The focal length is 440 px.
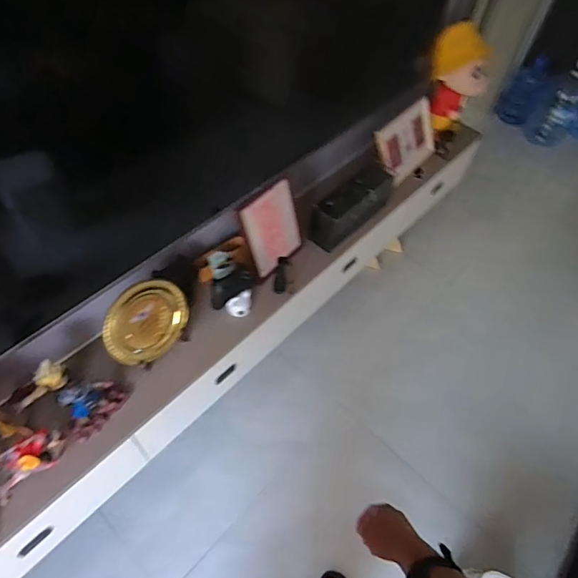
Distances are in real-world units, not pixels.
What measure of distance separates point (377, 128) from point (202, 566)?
1.590m

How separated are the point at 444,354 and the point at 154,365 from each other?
1095 millimetres

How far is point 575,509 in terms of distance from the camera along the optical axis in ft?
4.540

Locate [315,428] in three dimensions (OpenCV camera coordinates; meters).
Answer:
(0.097, 0.516, 1.621)

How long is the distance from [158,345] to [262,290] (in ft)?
1.133

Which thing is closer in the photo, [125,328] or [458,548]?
[125,328]

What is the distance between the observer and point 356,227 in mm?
1499

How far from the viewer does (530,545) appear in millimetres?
1375

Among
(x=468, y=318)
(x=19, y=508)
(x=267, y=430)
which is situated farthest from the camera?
(x=468, y=318)

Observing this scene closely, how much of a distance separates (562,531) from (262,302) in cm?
117.6

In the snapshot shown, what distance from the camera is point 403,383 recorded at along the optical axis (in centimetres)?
168.9

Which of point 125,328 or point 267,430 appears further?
point 267,430

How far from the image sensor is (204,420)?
5.130 feet

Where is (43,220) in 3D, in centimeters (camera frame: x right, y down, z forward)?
(-114.1, -31.8, 204.5)

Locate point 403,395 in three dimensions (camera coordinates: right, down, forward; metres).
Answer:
(0.434, 0.404, 1.671)

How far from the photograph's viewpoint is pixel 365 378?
1.706 m

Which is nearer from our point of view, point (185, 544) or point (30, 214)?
point (185, 544)

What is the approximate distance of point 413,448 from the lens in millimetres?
1581

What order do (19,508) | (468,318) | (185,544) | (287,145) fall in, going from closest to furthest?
1. (19,508)
2. (185,544)
3. (468,318)
4. (287,145)

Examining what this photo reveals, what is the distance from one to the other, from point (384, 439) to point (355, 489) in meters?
0.207

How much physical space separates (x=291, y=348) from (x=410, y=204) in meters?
0.729

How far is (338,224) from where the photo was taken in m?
1.396

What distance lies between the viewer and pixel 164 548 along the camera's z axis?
54.40 inches
